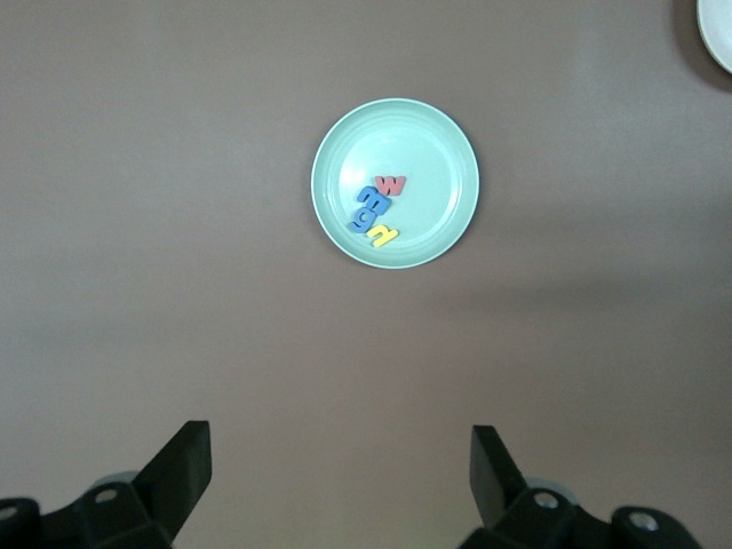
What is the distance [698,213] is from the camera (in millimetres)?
534

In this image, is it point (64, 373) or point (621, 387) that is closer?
point (621, 387)

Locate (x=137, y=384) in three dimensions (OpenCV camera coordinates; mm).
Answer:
(-332, 151, 631)

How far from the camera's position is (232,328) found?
1.980 feet

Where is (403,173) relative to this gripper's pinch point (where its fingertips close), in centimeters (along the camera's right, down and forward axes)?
(5.1, -19.2, 37.9)

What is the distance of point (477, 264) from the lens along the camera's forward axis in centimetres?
56.3

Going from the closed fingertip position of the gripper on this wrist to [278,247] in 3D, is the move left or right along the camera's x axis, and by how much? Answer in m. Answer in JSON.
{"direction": "left", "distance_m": 0.108}

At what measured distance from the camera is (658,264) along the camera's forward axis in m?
0.55

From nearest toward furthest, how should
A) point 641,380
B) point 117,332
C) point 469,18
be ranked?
point 469,18
point 641,380
point 117,332

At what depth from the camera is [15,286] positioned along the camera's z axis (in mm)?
613

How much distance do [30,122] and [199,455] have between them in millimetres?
629

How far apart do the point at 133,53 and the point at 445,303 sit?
50.0 centimetres

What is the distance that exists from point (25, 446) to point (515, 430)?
722mm

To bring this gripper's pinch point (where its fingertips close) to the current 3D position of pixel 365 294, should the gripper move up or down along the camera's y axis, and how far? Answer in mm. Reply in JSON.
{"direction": "up", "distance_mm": 43}

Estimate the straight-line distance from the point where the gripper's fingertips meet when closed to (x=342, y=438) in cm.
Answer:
48.9

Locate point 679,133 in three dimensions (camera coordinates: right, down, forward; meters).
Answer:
(0.366, -0.172, 0.517)

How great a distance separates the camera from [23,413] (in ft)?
2.14

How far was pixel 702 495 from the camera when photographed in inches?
23.82

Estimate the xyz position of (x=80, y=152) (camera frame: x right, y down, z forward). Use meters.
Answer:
(-0.375, -0.165, 0.570)

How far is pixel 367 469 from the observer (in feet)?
2.07

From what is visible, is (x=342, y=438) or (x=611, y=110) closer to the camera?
(x=611, y=110)

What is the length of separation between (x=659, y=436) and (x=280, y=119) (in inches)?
25.53

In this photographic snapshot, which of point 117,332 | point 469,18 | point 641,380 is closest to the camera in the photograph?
point 469,18

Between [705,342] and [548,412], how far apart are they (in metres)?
0.22

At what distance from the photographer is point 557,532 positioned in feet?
0.31

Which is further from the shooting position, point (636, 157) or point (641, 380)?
point (641, 380)

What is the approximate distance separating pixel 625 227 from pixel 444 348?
0.27 m
